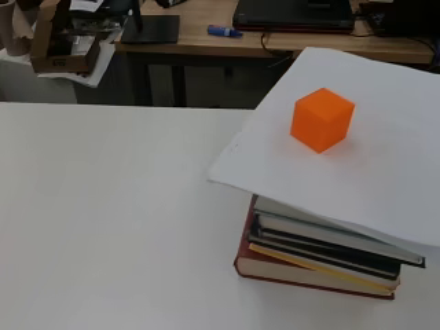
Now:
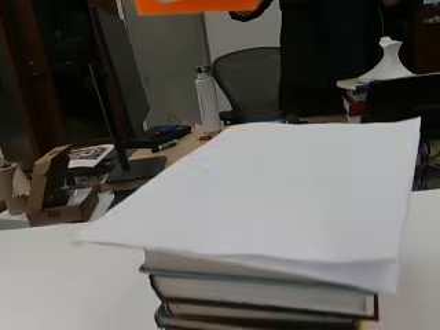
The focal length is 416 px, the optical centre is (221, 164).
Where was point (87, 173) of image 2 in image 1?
[86, 17]
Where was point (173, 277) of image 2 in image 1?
[277, 219]
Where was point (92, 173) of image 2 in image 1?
[92, 18]
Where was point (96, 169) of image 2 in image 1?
[97, 14]
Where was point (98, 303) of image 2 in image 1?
[169, 196]
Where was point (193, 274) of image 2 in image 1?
[294, 220]
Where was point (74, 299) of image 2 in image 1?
[147, 189]
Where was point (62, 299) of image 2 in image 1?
[136, 188]
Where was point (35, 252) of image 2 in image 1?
[92, 135]
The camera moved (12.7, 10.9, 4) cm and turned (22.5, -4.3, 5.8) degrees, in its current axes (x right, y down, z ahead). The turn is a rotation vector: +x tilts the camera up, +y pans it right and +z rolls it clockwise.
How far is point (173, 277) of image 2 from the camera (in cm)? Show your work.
Same point in image 1: (277, 219)
Lens distortion: small
Corrected for the turn = (277, 219) rotated by (-22.5, 4.3, -5.8) degrees = (335, 397)
Disparity in x = 335 − 173 = 162 px
Pixels from centre = 335 − 221 = 114 px
Depth = (focal length × move right − pixels from centre × move ahead) ÷ disparity = (416 × 12.7 − 114 × 4) ÷ 162 = (5283.2 − 456) ÷ 162 = 4827.2 ÷ 162 = 29.8 cm
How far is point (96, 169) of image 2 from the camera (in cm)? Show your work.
Same point in image 1: (97, 14)
Lens distortion: small
Corrected for the turn = (97, 14) rotated by (-22.5, 4.3, -5.8) degrees = (131, 195)
Disparity in x = 131 − 96 = 35 px
Pixels from centre = 131 − 221 = -90 px
Depth = (focal length × move right − pixels from centre × move ahead) ÷ disparity = (416 × 12.7 − (-90) × 4) ÷ 35 = (5283.2 − (-360)) ÷ 35 = 5643.2 ÷ 35 = 161.2 cm
